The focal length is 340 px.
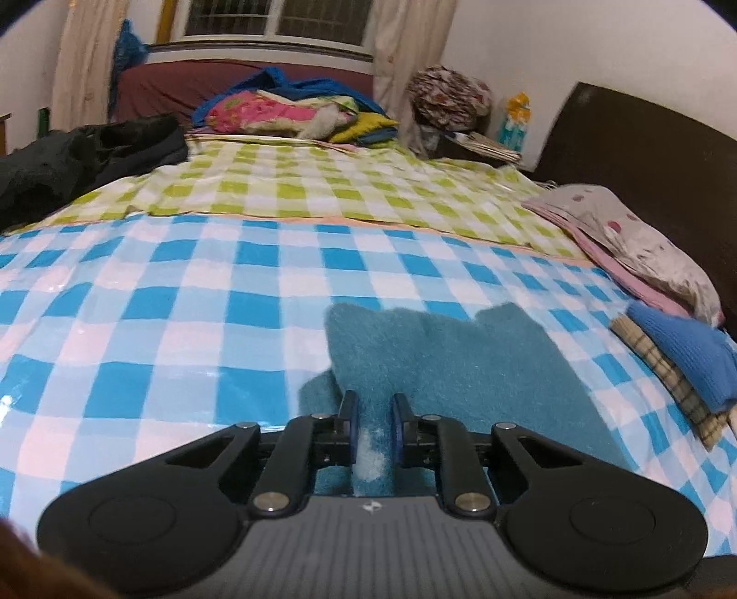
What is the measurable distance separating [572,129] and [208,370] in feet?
5.33

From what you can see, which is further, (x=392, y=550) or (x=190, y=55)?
(x=190, y=55)

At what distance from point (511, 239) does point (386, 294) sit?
16.82 inches

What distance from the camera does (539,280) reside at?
56.1cm

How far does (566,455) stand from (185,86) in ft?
6.99

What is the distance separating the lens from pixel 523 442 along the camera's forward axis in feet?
0.28

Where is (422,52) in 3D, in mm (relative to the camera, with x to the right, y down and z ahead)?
(306, -1633, 1607)

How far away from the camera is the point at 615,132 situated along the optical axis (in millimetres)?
960

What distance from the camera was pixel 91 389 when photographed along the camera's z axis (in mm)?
197

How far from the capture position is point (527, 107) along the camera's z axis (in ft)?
4.89

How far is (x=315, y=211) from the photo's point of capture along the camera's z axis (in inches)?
21.79

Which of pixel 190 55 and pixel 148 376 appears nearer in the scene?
pixel 148 376

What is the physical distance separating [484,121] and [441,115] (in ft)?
1.30

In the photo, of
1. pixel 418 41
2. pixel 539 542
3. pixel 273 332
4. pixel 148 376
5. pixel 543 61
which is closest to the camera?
pixel 539 542

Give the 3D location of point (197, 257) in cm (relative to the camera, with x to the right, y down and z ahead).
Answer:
(-20.6, -7.5, 36.7)

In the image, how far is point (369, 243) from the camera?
1.633ft

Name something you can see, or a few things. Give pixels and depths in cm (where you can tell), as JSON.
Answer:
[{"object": "green-and-white checked sheet", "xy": [368, 193], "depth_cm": 66.7}, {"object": "teal fleece garment", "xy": [442, 355]}, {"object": "black garment", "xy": [92, 156]}, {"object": "dark headboard", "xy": [645, 152], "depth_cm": 84.8}, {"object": "pillow", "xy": [645, 244], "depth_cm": 67.9}, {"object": "blue-and-white checked sheet", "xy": [138, 322], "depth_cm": 26.5}]

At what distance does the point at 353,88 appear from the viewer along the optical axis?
1.65 m
